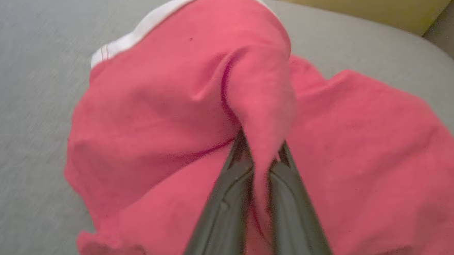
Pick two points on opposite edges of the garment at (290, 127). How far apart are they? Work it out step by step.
Real size ≈ 28.2 cm
Edges: (71, 127), (445, 127)
Size in pixels = 445 - 71 = 374 px
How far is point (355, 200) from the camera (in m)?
0.180
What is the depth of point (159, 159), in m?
0.112
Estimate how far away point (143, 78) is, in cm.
11.7
